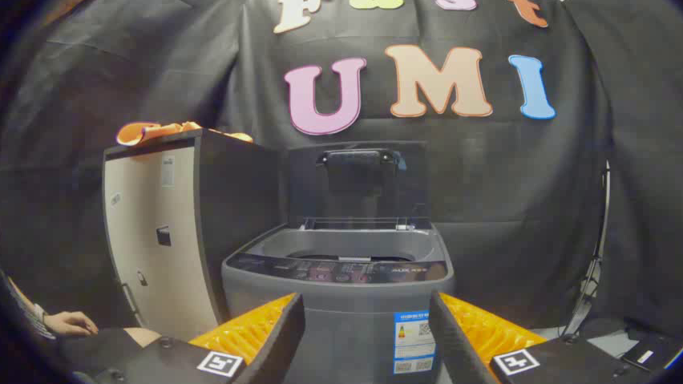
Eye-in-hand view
In this image, the depth of pixel (542, 114) is roughly 26.3 in.
The camera sees pixel (496, 231) at a depth of 28.0 in.
Pixel (565, 155) appears at a camera distance of 25.1 in.
Looking through the camera, pixel (526, 50) is about 26.4 in away.
